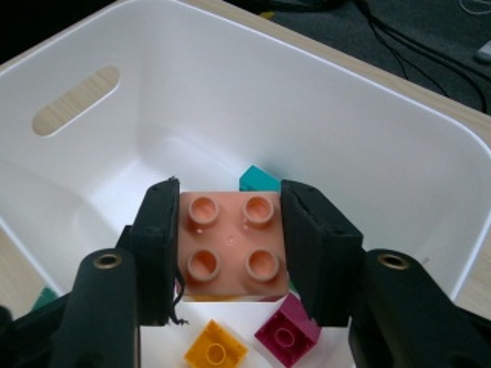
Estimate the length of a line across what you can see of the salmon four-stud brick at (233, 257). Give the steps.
Real size ~ 3.2 cm
Opposite edges: (233, 192), (233, 299)
Apparent size = 299 - 192 = 107 px
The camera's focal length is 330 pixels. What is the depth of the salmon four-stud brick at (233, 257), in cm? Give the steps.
Distance from the camera = focal length * real size / apparent size = 330 * 3.2 / 107 = 9.9 cm
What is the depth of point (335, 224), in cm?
7.5
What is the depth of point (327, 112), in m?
0.216
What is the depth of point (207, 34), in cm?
24.1
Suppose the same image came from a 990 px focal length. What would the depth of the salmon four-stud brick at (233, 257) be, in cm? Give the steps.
Distance from the camera = focal length * real size / apparent size = 990 * 3.2 / 107 = 29.6 cm
